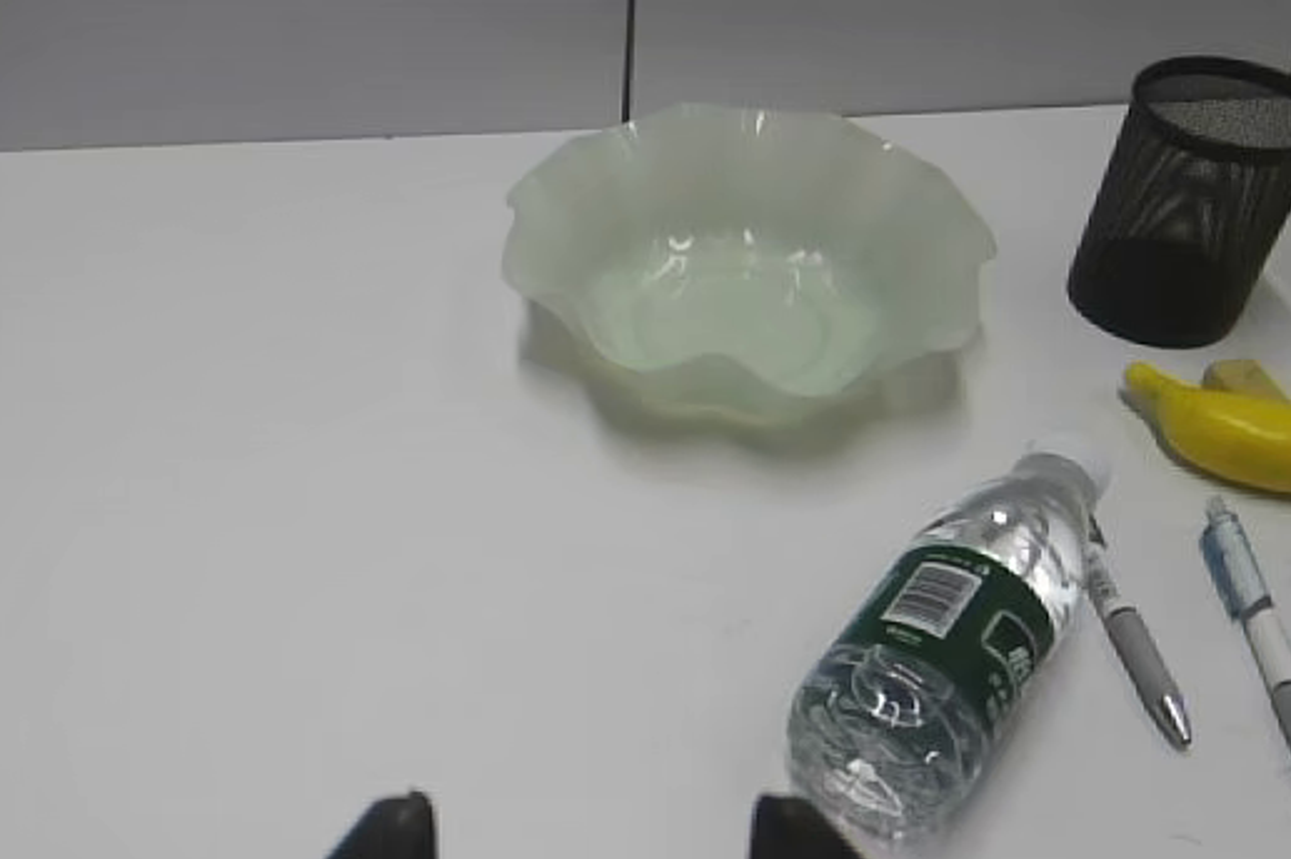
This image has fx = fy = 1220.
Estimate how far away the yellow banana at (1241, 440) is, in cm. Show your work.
True size ~ 3.5 cm
Edges: (1233, 481), (1250, 395)
Apparent size = sqrt((1250 - 1233)**2 + (481 - 395)**2) = 88 px
Depth = focal length * true size / apparent size = 1220 * 3.5 / 88 = 48.5 cm
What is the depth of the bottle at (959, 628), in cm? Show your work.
True size ~ 5.4 cm
Edges: (884, 579), (1030, 676)
Apparent size = sqrt((1030 - 884)**2 + (676 - 579)**2) = 175 px
Depth = focal length * true size / apparent size = 1220 * 5.4 / 175 = 37.6 cm
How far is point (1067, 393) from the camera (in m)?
0.546
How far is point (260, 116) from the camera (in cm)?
68.2
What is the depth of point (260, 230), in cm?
63.3
